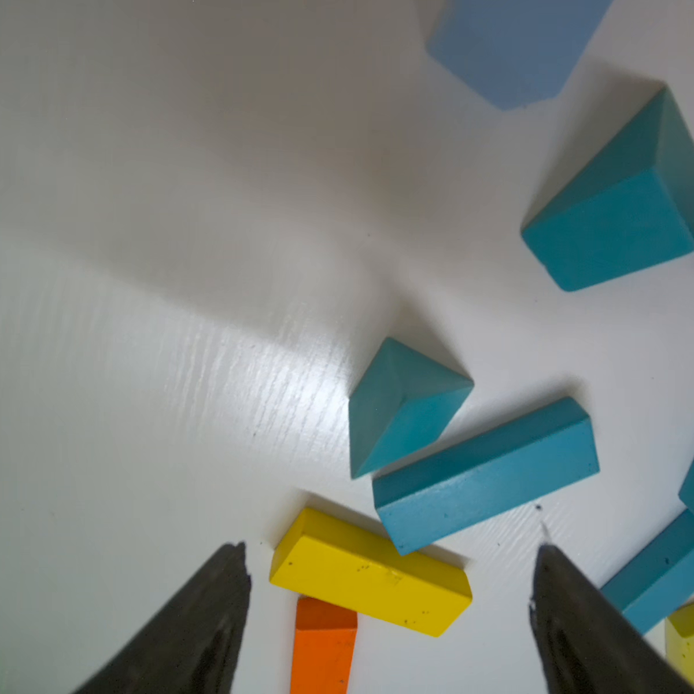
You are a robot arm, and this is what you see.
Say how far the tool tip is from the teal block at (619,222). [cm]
Something like 10.9 cm.
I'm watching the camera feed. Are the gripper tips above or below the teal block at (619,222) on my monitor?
In the photo, the gripper tips are below the teal block at (619,222).
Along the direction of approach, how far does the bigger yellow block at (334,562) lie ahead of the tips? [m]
0.044 m from the fingertips.
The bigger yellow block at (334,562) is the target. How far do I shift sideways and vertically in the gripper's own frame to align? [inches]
You'd move 0.9 in to the left and 2.4 in down.
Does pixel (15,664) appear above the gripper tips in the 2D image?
No.
